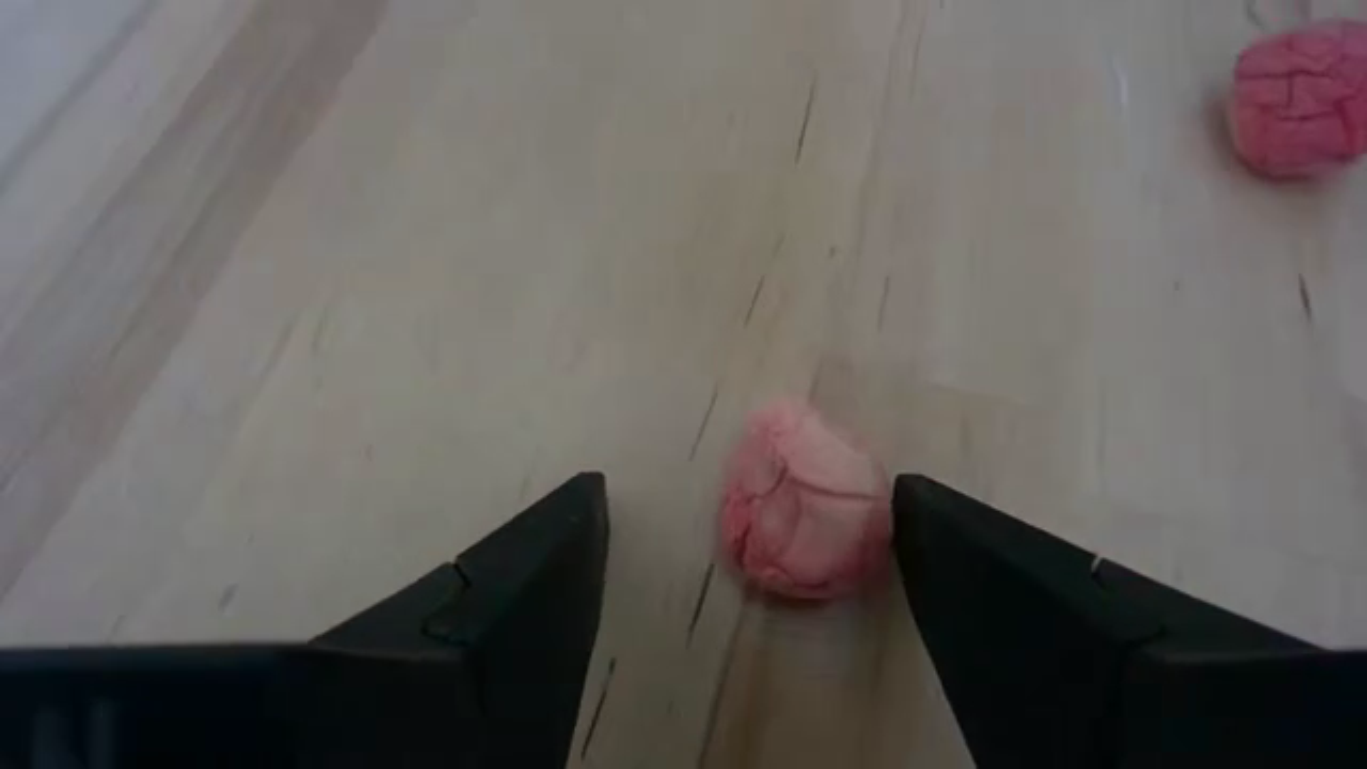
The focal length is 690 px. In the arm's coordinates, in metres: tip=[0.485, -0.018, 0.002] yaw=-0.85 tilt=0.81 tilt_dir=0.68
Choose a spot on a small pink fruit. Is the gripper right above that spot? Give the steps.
Small pink fruit: at (802, 509)
Spot straight below the gripper: (752, 511)
Gap right in the image ~ 0.006 m
Gap up in the image ~ -0.002 m
Image right, in the arm's axes = (cos(yaw), sin(yaw)) = (cos(-0.85), sin(-0.85)) = (0.660, -0.751)
Image up, in the arm's axes = (-sin(yaw), cos(yaw)) = (0.751, 0.660)
Move = gap right * image right + gap up * image up = 0.006 * (0.660, -0.751) + (-0.002) * (0.751, 0.660) = (0.002, -0.006) m
Target = tip + move = (0.485, -0.018) + (0.002, -0.006) = (0.487, -0.024) m
Length of the move = sqrt(0.002**2 + (-0.006)**2) = 0.006 m
Lined up (within 0.02 m)? 0.006 < 0.02, so yes
